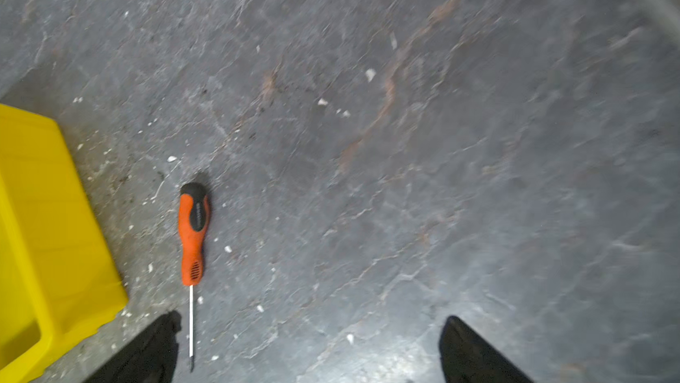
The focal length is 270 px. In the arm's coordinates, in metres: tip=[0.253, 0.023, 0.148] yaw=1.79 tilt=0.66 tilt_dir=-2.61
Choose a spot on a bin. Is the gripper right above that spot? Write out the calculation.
Bin: pixel (29, 288)
Going straight down, the gripper lands at: (349, 262)
Error right in the image ≈ -0.229 m
Error up in the image ≈ -0.015 m
Image right, in the arm's axes = (cos(yaw), sin(yaw)) = (cos(1.79), sin(1.79)) = (-0.217, 0.976)
Image up, in the arm's axes = (-sin(yaw), cos(yaw)) = (-0.976, -0.217)
Move = error right × image right + error up × image up = -0.229 × (-0.217, 0.976) + (-0.015) × (-0.976, -0.217) = (0.064, -0.220) m
New position = tip + move = (0.253, 0.023) + (0.064, -0.220) = (0.317, -0.197) m
Distance to move = √(0.064² + (-0.220)²) = 0.229 m
Lined up (within 0.02 m)? 0.229 ≥ 0.02, so no
